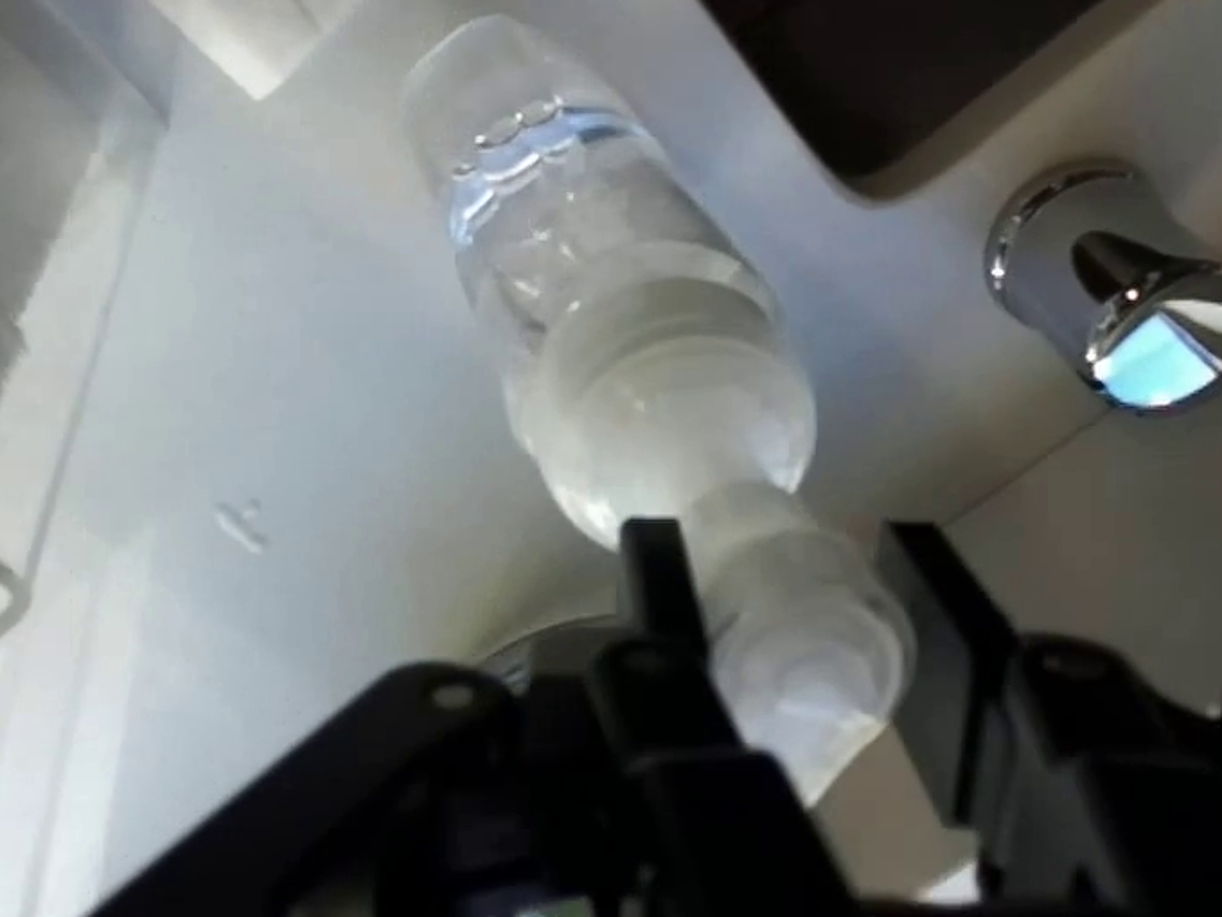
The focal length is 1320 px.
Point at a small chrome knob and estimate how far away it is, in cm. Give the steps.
Location: (1109, 277)
Endpoints: (1060, 352), (1182, 226)
Apparent span = sqrt((1182 - 1060)**2 + (352 - 226)**2) = 175 px
Physical span ~ 3.9 cm
Depth = focal length * physical span / apparent span = 1320 * 3.9 / 175 = 29.4 cm
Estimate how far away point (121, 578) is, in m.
0.353
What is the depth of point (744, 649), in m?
0.147
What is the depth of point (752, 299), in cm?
20.5
